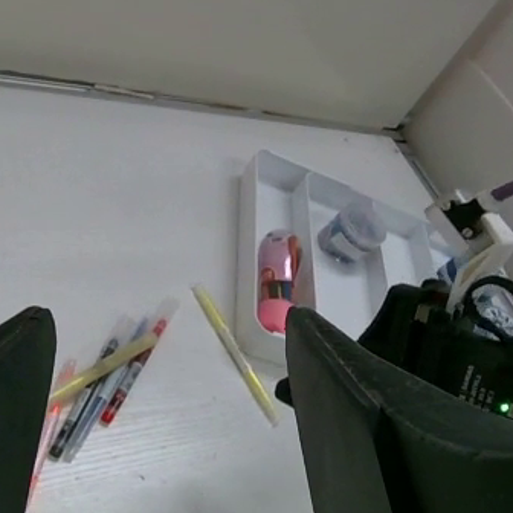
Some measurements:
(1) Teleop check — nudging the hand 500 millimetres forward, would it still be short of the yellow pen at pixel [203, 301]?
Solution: No.
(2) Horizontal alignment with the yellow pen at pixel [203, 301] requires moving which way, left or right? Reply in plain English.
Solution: To bring the tool in line with the yellow pen at pixel [203, 301], nudge it right.
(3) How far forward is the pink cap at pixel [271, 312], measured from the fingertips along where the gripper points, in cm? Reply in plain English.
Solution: The along-axis distance from the fingertips to the pink cap at pixel [271, 312] works out to 22.7 centimetres.
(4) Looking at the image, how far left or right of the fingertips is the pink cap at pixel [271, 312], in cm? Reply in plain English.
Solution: Measured sideways from the fingers, the position of the pink cap at pixel [271, 312] is 8.0 centimetres to the right.
